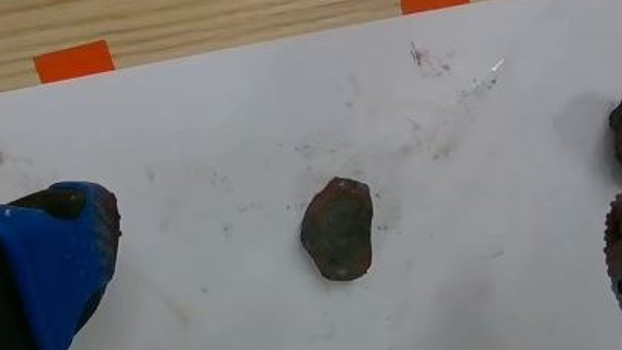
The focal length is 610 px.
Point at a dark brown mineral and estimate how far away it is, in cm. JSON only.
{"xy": [335, 227], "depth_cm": 16.4}
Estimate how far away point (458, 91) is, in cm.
17.7
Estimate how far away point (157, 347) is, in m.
0.178
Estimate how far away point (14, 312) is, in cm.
8.5
